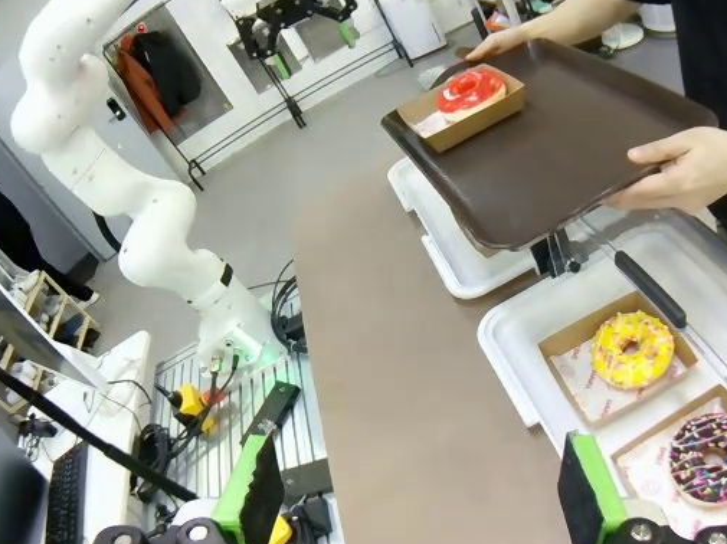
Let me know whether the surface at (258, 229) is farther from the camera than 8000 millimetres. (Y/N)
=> N
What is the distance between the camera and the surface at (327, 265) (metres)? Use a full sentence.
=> The camera is separated from the surface at (327, 265) by 0.973 metres.
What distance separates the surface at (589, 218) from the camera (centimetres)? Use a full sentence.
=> The distance from the camera to the surface at (589, 218) is 70.4 centimetres.
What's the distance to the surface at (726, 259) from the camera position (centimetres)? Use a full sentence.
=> The surface at (726, 259) has a depth from the camera of 53.3 centimetres.
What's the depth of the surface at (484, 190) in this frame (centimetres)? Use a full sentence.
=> The camera is separated from the surface at (484, 190) by 53.9 centimetres.
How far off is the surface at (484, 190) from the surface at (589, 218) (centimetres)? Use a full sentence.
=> The vector from the surface at (589, 218) to the surface at (484, 190) has a length of 25.7 centimetres.
